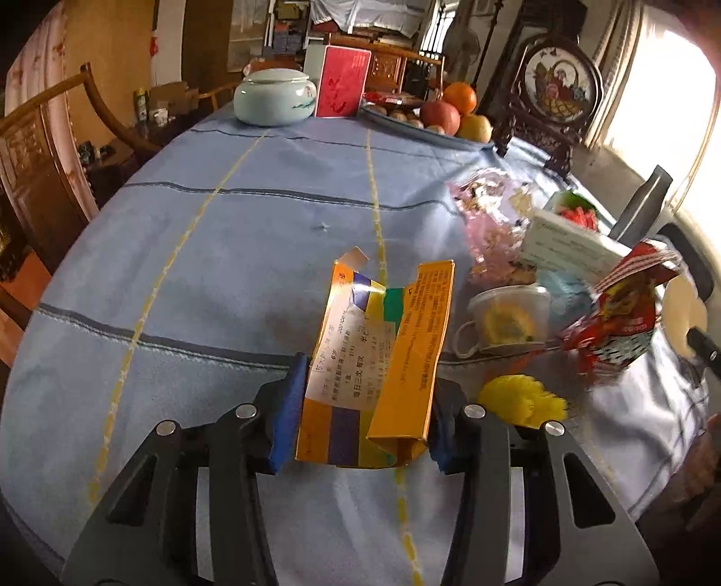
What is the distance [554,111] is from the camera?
0.43 m

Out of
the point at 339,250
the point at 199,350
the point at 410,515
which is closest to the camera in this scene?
the point at 410,515

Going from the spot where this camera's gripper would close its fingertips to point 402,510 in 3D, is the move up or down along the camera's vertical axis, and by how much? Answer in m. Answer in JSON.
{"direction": "down", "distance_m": 0.066}

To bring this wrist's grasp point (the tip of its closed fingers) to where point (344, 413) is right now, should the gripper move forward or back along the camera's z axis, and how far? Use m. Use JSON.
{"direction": "back", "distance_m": 0.034}

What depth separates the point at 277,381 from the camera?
0.09 m

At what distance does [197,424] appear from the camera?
106mm

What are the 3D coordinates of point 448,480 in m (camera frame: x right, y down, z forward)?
(0.043, 0.094, 0.109)

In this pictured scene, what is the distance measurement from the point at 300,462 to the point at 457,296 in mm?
151

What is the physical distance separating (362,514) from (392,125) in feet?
1.72

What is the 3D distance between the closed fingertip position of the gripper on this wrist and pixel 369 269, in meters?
0.08

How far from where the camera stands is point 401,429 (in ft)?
0.24

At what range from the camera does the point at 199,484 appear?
0.08m

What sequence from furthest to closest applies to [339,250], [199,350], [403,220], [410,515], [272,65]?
[272,65]
[403,220]
[339,250]
[199,350]
[410,515]

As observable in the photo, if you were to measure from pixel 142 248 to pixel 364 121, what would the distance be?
17.22 inches

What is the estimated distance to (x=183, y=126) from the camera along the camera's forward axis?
1346 millimetres

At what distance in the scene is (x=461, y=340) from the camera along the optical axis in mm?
169

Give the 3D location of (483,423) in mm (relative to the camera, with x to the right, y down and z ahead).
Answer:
(35, 38, 68)

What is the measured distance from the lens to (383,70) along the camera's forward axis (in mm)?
938

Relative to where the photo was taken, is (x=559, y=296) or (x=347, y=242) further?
(x=347, y=242)

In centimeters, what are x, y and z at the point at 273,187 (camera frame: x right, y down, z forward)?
(-8.5, -9.8, 24.9)

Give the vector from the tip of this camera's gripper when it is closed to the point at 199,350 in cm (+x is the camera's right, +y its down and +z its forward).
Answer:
(-8.9, -0.1, 0.2)

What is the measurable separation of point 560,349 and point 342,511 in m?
0.20

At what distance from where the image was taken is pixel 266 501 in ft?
0.29

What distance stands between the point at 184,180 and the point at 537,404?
0.35 metres

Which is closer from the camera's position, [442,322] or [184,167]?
[442,322]

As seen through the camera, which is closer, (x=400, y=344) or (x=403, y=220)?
(x=400, y=344)

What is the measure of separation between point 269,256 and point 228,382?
9.5cm
